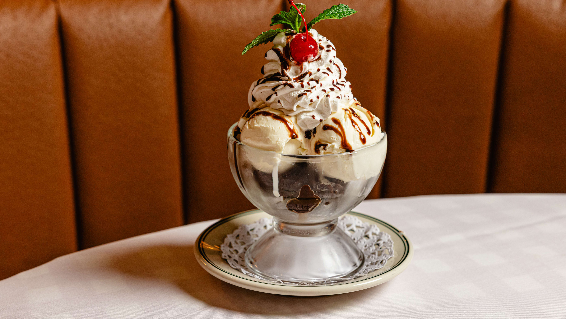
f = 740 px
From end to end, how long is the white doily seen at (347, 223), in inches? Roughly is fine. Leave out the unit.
5
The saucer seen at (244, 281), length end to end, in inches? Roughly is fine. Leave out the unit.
6
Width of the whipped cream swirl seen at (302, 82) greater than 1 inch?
Yes.
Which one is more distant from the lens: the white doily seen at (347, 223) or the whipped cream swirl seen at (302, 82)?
white doily
